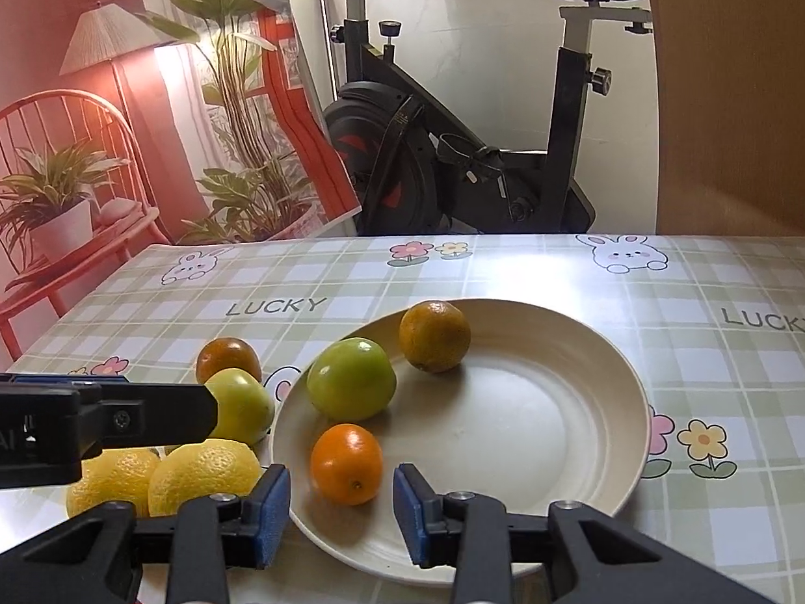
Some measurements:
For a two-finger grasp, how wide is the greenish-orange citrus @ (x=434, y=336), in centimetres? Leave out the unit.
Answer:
4.1
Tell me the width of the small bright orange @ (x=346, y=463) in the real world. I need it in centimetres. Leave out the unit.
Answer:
3.4
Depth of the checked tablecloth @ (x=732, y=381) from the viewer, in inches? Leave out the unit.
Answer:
8.5
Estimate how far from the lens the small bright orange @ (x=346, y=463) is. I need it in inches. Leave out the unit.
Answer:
8.3
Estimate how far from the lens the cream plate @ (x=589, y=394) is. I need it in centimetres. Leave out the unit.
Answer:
23.4
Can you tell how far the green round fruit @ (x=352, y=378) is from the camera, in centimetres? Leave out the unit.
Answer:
25.3
